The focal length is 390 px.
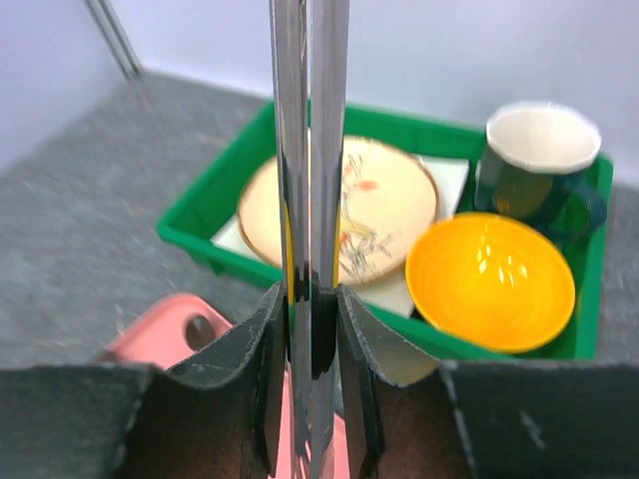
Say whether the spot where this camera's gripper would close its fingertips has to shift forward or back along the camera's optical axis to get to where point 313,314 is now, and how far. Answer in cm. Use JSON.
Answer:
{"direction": "back", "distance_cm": 2.4}

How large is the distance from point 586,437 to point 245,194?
0.401 metres

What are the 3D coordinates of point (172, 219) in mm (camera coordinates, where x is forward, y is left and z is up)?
(379, 141, 21)

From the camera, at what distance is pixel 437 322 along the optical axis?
0.958 feet

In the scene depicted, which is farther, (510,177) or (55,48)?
(55,48)

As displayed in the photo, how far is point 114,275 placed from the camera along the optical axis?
0.419m

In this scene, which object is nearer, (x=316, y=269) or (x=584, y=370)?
(x=584, y=370)

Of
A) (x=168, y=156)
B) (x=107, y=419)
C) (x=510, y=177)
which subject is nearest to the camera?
(x=107, y=419)

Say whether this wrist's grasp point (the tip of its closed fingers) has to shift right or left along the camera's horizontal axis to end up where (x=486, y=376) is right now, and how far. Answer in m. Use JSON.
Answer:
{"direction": "right", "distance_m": 0.016}

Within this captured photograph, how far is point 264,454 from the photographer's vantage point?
8.6 cm

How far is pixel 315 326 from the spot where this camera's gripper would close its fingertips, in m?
0.023

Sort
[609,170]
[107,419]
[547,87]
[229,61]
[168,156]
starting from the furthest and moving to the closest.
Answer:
[229,61], [168,156], [547,87], [609,170], [107,419]

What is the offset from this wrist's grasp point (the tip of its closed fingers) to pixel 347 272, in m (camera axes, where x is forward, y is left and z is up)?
(0.205, -0.029, -0.009)

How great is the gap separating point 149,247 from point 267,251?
0.503 ft

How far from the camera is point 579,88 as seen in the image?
0.400m

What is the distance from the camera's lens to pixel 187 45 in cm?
64.4

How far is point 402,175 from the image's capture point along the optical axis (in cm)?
41.7

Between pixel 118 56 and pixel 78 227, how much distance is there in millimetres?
418

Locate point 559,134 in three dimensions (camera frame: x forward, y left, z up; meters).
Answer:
(0.326, -0.204, 0.090)

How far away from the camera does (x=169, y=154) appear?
542 mm

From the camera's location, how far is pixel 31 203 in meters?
0.512

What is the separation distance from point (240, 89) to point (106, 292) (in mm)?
383

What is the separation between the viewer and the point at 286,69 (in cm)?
9.5

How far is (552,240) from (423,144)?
0.552ft

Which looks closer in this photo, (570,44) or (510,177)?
(510,177)

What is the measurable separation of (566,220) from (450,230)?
10.0 cm

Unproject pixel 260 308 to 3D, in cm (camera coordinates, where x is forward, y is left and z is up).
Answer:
(11.8, 1.7, -2.1)
